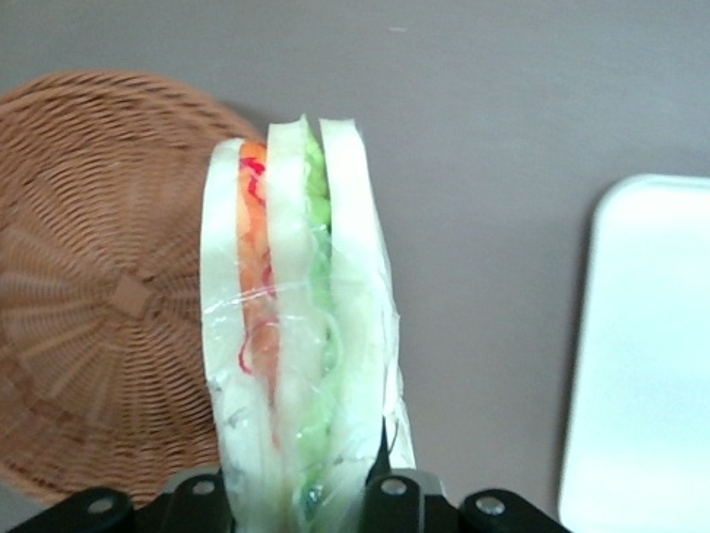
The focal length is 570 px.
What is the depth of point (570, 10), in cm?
36.1
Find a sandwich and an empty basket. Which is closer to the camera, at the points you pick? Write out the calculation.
Sandwich: at (300, 340), depth ≈ 13.0 cm
Empty basket: at (63, 326), depth ≈ 40.2 cm
Depths: 13.0 < 40.2
Closer to the camera: sandwich
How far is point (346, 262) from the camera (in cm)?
14.0
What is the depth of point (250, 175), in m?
0.158
